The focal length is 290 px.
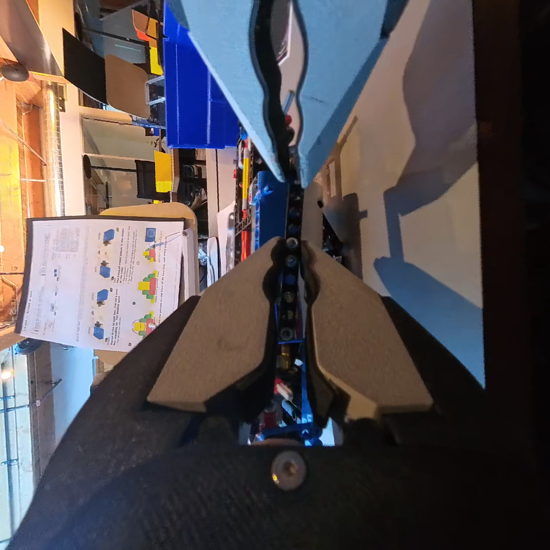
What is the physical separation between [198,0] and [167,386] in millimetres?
107

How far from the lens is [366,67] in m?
0.085

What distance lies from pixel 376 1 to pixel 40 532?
0.431 feet

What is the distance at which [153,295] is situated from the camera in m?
0.632

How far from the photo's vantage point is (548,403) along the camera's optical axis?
0.165 meters

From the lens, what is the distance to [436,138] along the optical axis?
0.129 metres

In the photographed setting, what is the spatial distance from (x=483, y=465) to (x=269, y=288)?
0.072 metres

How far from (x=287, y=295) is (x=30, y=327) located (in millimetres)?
849

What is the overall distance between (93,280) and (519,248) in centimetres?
74.2

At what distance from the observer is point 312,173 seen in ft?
0.415

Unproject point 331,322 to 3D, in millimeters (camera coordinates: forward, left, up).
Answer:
(85, -17, -14)

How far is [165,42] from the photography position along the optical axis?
594 mm

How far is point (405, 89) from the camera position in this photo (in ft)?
0.472

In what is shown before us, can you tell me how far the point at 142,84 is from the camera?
1830 millimetres

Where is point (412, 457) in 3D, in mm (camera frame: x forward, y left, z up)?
(52, -25, -33)

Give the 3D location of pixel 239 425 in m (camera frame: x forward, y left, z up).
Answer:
(0.074, 0.009, -0.038)

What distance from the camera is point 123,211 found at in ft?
2.153
